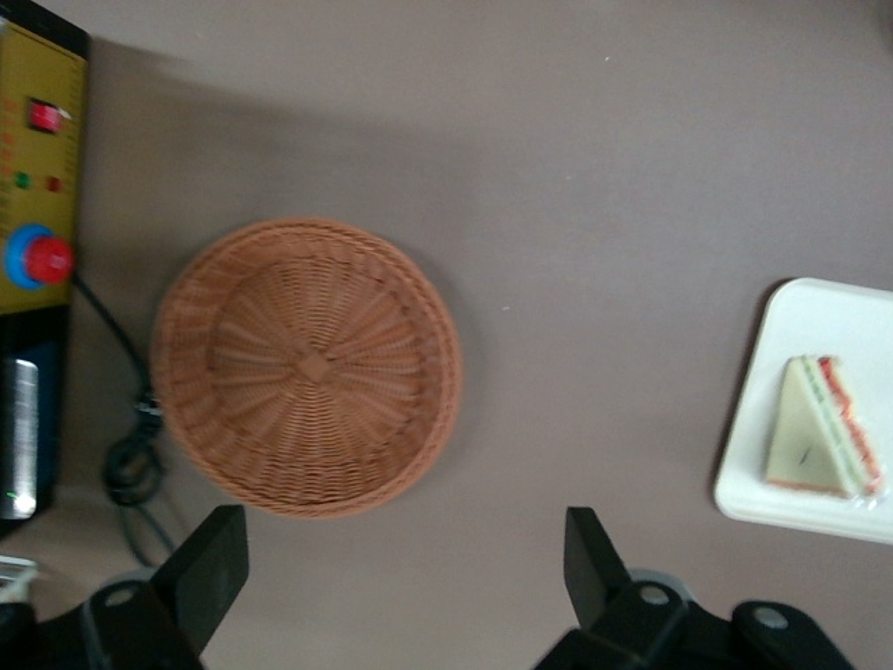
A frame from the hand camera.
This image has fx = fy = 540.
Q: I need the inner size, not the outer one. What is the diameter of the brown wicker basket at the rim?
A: 27.3 cm.
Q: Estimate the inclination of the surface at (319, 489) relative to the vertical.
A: 41°.
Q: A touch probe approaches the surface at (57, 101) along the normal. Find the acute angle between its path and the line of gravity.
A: 88°.
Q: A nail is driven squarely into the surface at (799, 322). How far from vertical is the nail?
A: 1°.
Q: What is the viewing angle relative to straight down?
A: 10°.
